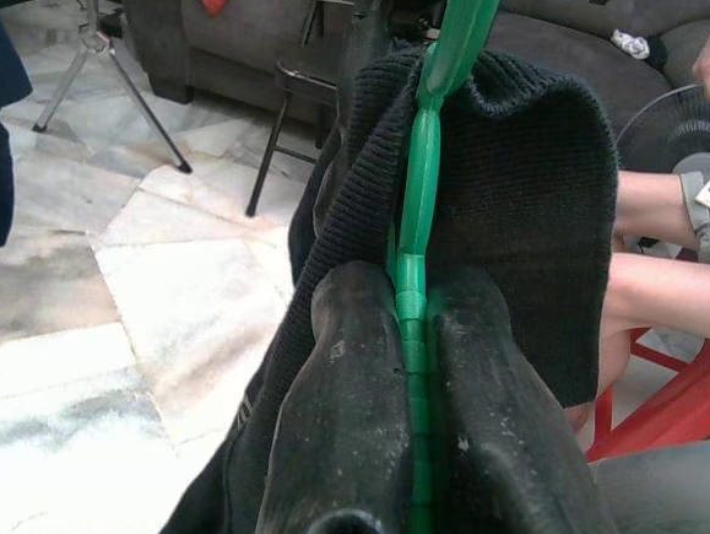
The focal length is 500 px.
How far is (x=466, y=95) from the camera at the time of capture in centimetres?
9.3

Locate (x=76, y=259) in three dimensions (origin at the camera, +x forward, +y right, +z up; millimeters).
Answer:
(1067, -590, 15)

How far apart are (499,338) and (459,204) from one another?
0.147 ft

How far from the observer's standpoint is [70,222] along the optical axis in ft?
3.754

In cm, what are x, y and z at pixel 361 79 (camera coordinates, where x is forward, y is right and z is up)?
(11.3, 0.2, 4.3)

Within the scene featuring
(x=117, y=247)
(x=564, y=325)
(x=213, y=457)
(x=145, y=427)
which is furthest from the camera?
(x=117, y=247)

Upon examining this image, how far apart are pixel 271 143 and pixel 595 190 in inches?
48.22

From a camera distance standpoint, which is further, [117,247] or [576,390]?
[117,247]

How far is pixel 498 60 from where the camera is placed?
9.3cm

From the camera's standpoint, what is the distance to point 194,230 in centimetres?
119.6

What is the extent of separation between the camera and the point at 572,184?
0.100 metres

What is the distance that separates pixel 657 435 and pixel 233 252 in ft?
2.951

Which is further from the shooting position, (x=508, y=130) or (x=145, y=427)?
(x=145, y=427)

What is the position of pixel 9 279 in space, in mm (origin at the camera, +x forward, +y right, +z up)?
(1000, -686, -24)

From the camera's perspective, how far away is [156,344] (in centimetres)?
95.2

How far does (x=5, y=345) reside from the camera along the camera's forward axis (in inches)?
35.30

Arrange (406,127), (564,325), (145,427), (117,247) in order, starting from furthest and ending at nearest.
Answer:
(117,247) > (145,427) > (564,325) > (406,127)

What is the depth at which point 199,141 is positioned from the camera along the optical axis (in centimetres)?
147.2

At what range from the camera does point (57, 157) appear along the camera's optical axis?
1.304m

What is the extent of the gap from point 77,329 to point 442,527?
1.036m

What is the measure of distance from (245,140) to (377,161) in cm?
150.8

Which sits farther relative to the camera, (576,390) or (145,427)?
(145,427)

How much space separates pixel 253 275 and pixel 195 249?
5.96 inches
